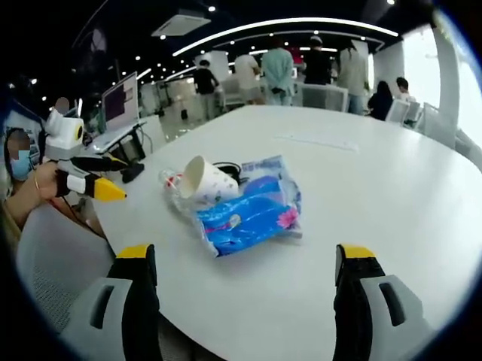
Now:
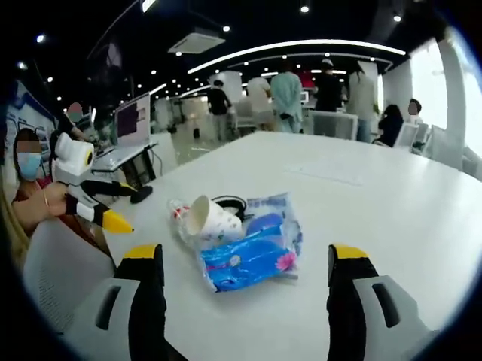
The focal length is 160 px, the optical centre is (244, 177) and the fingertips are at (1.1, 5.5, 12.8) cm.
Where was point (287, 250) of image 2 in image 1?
[288, 207]
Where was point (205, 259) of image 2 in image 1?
[203, 219]
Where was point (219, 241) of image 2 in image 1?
[216, 203]
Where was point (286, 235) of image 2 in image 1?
[285, 192]
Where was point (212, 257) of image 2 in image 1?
[209, 217]
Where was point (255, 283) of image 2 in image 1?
[258, 242]
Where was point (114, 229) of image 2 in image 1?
[106, 197]
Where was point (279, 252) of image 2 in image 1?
[280, 209]
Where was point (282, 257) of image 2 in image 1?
[283, 214]
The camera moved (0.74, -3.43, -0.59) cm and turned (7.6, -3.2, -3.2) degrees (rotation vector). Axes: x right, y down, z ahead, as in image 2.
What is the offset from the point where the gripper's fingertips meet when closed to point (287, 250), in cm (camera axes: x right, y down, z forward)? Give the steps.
In image 1: (288, 207)
Lens distortion: too large to triangulate
Depth ~ 21.6 cm
Right of the camera ~ 6.4 cm
Down from the camera ~ 11.0 cm
From the fingertips = (right, down, depth) - fingertips = (6.4, 11.0, 21.6) - (1.1, 5.5, 12.8) = (5.3, 5.5, 8.8) cm
Between the fingers? no
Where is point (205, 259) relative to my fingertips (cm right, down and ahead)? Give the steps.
In image 1: (203, 219)
Lens distortion: too large to triangulate
Depth ~ 18.5 cm
Right of the camera ~ -5.0 cm
Down from the camera ~ 10.8 cm
From the fingertips = (right, down, depth) - fingertips = (-5.0, 10.8, 18.5) - (1.1, 5.5, 12.8) = (-6.1, 5.3, 5.7) cm
Between the fingers? no
